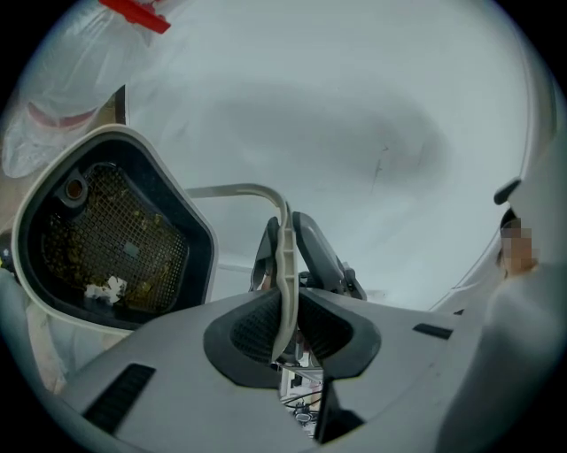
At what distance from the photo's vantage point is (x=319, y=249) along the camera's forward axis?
0.382ft

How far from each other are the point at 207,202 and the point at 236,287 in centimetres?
36.6

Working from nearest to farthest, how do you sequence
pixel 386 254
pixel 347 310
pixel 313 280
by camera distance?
pixel 347 310
pixel 313 280
pixel 386 254

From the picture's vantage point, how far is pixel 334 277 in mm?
125

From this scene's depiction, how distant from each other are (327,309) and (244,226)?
375mm

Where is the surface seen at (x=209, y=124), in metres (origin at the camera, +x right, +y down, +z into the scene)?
(-0.182, -0.250, 0.256)

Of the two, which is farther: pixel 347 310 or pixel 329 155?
pixel 329 155

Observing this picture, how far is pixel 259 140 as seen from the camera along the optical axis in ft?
0.907

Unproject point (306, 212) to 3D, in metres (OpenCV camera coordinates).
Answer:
(0.062, -0.037, 0.370)

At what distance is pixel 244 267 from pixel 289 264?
0.467 metres

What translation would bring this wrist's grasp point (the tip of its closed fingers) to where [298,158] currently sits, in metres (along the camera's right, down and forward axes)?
(0.025, -0.212, 0.184)

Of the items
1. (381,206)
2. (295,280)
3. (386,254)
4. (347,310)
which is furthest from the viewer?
(386,254)

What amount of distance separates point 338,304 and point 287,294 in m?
0.040

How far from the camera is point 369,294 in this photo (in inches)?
20.18

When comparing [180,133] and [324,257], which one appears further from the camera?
[180,133]

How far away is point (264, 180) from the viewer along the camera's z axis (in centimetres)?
33.0

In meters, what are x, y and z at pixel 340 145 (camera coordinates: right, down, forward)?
(0.130, -0.185, 0.266)

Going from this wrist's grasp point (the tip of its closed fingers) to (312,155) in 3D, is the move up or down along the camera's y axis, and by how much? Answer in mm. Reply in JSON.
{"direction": "up", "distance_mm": 219}

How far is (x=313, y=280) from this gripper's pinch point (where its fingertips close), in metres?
0.029

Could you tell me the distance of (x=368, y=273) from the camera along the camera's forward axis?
0.495 m

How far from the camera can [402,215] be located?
340 millimetres

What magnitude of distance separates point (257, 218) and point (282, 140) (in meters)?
0.225

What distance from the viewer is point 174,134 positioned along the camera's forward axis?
0.266m

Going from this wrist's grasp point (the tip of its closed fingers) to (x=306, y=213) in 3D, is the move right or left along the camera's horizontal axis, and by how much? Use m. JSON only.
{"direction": "right", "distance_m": 0.057}

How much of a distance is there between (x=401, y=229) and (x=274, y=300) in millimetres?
492

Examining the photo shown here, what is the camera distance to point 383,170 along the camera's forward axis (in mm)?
281

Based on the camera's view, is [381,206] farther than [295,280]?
Yes
